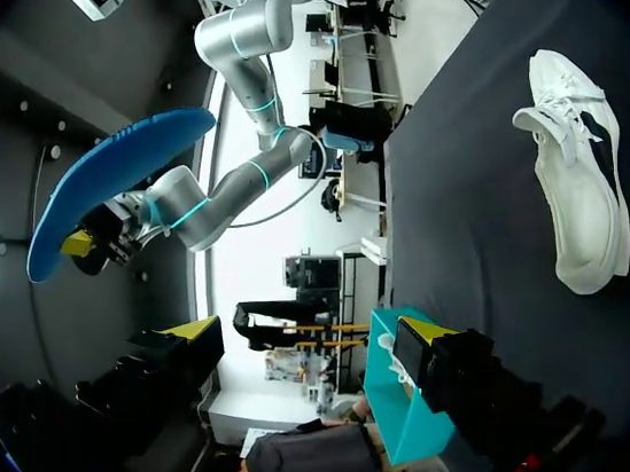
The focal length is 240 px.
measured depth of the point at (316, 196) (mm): 3208
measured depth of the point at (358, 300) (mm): 3215
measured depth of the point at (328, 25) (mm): 3040
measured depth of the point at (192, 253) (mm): 2780
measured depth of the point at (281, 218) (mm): 3193
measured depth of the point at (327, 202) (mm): 3095
